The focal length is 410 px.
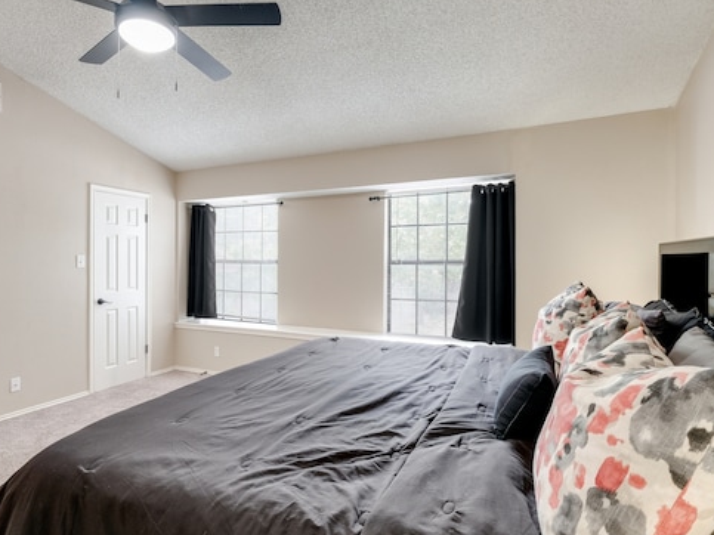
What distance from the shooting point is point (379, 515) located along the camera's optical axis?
95 centimetres

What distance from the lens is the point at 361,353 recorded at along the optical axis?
2.59m

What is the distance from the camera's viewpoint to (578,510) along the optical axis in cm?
81

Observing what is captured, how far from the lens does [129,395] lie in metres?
4.01

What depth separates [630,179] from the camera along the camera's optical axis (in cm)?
330

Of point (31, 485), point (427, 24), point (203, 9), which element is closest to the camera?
point (31, 485)

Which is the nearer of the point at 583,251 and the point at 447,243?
the point at 583,251

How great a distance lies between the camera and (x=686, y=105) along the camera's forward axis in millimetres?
2925

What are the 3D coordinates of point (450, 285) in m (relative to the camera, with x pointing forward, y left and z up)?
(4.19, -0.92, -0.19)

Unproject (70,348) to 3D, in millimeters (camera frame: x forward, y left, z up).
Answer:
(3864, 2832, -793)

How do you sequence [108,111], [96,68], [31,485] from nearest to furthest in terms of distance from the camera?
[31,485] < [96,68] < [108,111]

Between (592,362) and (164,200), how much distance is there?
4.96 meters

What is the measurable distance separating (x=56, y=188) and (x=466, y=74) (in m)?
3.75

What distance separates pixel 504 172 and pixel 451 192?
61 centimetres

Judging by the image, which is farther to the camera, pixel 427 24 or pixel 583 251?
pixel 583 251

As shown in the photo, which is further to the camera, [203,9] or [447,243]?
[447,243]

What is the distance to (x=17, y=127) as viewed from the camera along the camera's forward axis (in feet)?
11.2

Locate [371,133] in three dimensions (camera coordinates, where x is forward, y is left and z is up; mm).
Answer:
(3812, -126, 1236)

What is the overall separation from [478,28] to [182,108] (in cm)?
257

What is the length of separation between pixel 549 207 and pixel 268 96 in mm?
2510

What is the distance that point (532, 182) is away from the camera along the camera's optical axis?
355 cm

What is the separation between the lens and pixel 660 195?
10.6 ft

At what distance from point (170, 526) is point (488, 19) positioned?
2876 mm
